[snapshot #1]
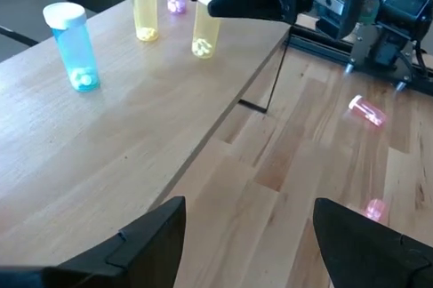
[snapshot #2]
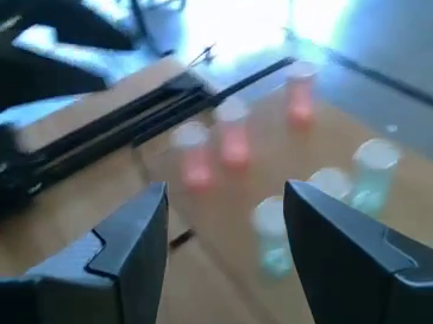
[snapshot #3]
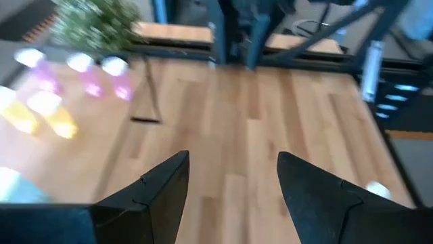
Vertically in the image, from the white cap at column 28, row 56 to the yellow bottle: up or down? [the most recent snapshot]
Down.
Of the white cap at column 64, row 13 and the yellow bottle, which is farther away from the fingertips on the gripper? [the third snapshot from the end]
The yellow bottle.
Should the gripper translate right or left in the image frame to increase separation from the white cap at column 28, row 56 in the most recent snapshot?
Right.
